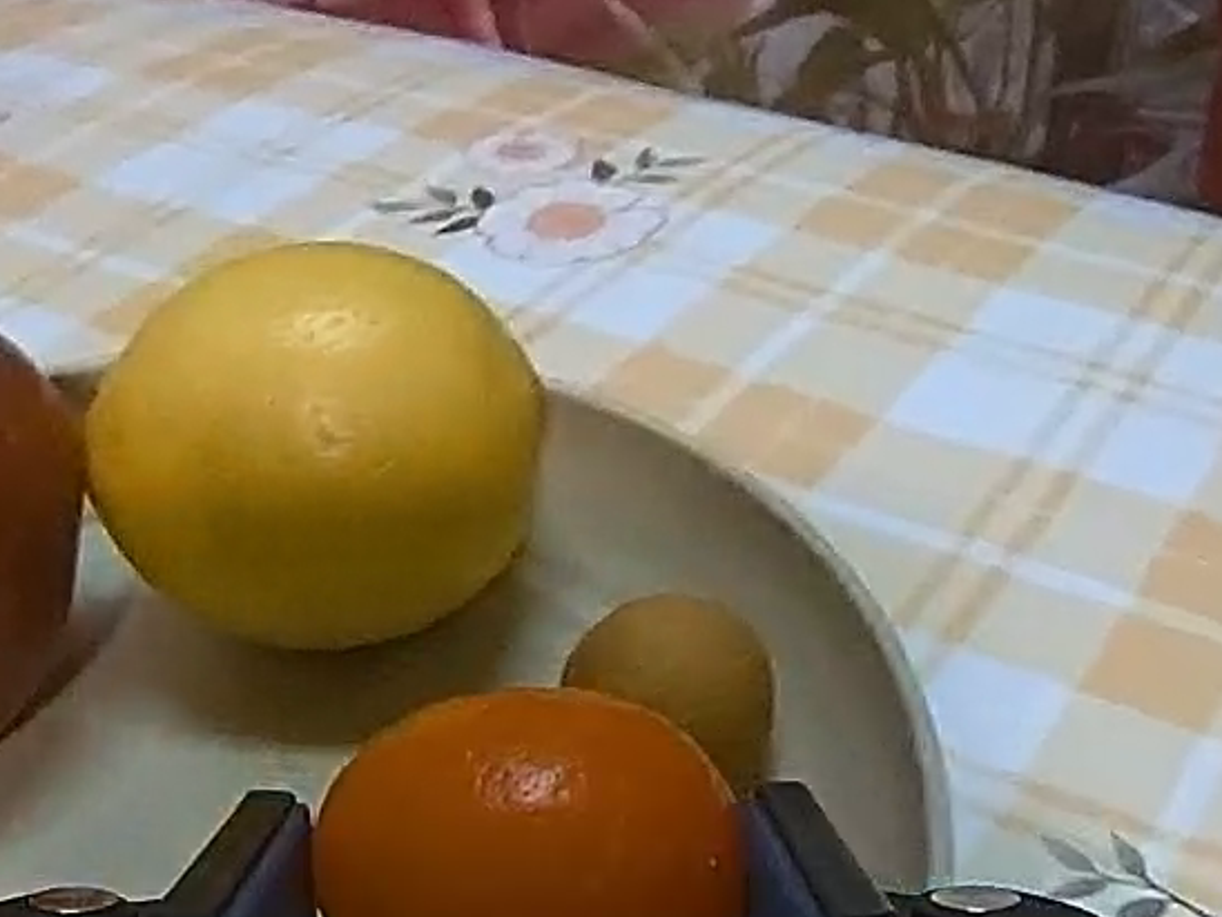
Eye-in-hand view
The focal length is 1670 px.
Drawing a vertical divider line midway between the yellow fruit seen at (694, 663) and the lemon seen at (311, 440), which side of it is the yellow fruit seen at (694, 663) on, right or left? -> right
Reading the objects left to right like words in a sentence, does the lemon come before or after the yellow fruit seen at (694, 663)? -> before
